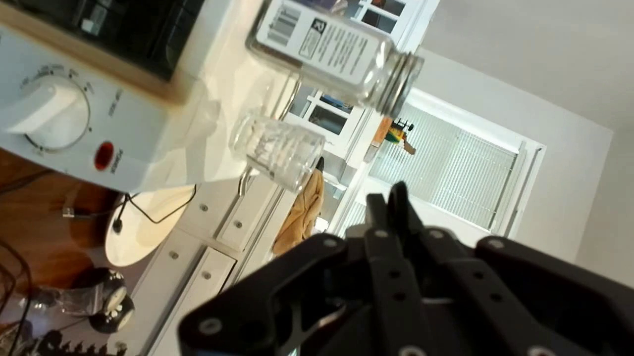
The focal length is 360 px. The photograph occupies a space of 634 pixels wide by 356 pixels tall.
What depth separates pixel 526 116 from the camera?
231.4 cm

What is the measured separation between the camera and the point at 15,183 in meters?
0.365

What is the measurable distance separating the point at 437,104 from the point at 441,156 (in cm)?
33.4

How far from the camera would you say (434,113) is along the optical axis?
2.356 meters

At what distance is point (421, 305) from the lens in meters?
0.086

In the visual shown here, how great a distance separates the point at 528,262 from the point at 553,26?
2212 millimetres

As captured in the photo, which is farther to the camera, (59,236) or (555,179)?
(555,179)

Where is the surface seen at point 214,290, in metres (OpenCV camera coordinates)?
(-0.452, 0.479, 1.559)

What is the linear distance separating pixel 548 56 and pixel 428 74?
0.664 metres

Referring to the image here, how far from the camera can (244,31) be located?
219mm

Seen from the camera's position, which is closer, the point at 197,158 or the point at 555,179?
the point at 197,158

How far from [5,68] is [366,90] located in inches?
7.97

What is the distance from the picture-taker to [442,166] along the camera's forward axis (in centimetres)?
230.9

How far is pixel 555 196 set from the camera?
2.218 metres

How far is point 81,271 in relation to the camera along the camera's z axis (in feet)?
1.785

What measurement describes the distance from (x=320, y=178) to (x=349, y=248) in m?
1.693

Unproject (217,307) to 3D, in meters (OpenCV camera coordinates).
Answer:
(-0.025, 0.032, 0.090)

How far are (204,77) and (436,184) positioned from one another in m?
2.238

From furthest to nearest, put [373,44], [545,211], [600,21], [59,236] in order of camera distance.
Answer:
[545,211] > [600,21] > [59,236] > [373,44]

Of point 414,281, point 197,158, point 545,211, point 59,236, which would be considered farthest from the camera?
point 545,211

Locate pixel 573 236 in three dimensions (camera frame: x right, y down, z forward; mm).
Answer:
(1513, 343, 2169)

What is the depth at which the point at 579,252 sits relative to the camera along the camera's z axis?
7.027ft

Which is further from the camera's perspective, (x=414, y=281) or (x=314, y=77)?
(x=314, y=77)
